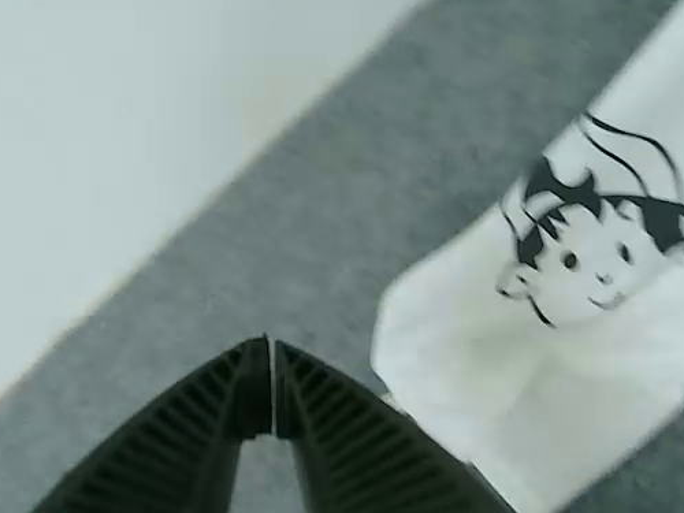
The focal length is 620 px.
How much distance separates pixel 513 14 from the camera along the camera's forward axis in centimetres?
50.4

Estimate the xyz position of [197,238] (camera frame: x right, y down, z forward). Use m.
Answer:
(-0.124, -0.015, 0.524)

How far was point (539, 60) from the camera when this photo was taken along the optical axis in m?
0.474

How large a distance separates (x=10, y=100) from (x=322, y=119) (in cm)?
24.3

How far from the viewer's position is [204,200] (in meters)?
0.537

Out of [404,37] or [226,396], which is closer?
[226,396]

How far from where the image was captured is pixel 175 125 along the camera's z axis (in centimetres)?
47.7

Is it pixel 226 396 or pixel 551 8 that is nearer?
pixel 226 396

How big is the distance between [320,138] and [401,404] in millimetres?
239

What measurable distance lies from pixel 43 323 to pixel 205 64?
25.5cm

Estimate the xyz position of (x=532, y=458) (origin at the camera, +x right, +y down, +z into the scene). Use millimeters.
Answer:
(105, 111, 349)

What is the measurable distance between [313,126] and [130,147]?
155 mm

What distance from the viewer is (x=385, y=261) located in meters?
0.442

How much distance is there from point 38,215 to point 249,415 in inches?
15.62

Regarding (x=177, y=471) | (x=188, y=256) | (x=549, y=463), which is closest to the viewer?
(x=177, y=471)

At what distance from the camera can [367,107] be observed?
0.518 m

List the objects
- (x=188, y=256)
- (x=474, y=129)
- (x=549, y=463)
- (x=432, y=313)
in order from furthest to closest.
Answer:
(x=188, y=256), (x=474, y=129), (x=432, y=313), (x=549, y=463)

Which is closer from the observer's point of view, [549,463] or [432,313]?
[549,463]

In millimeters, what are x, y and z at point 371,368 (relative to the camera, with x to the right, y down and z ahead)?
(19, 74, 409)

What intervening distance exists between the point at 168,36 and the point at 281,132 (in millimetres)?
137

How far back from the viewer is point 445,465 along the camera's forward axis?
0.095 metres

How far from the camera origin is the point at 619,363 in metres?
0.356

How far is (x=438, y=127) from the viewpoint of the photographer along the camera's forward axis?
1.576ft
